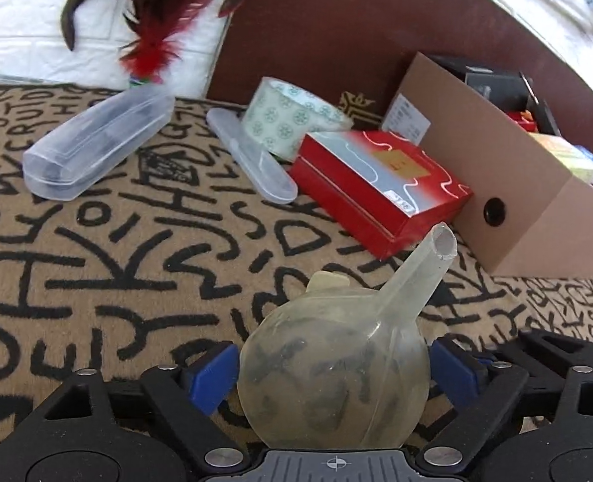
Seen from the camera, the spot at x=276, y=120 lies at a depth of 0.283 meters.
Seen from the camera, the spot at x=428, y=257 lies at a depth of 0.105 meters.
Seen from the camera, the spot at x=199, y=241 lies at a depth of 0.204 meters.
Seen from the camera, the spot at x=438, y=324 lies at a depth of 0.218 meters.
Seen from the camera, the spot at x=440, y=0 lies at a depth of 0.363 meters.
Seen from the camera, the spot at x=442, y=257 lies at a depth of 0.105 meters.
